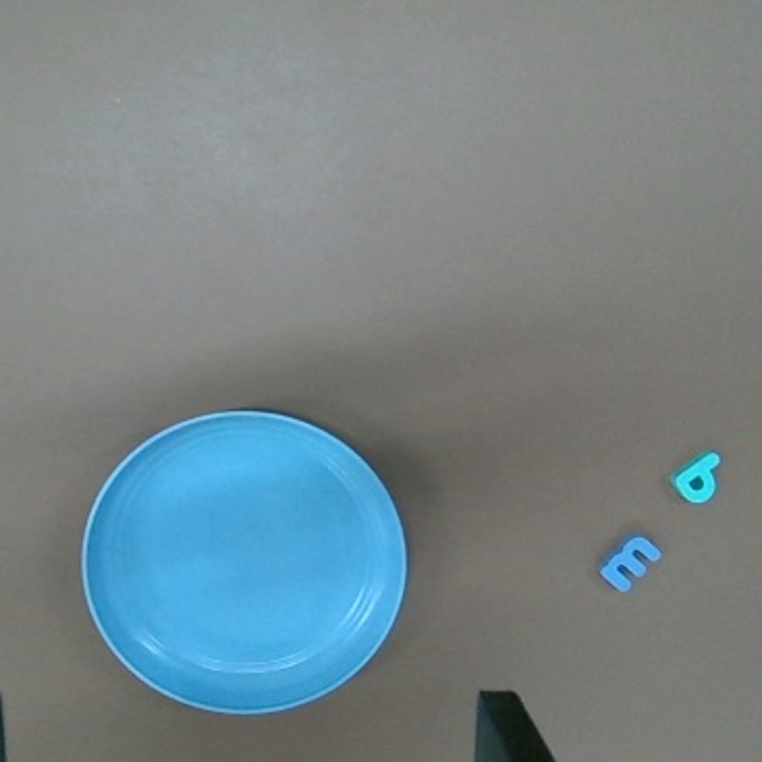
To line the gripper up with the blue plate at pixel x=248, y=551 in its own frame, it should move 0.019 m to the left and 0.060 m down.
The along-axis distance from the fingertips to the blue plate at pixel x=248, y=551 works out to 0.341 m.
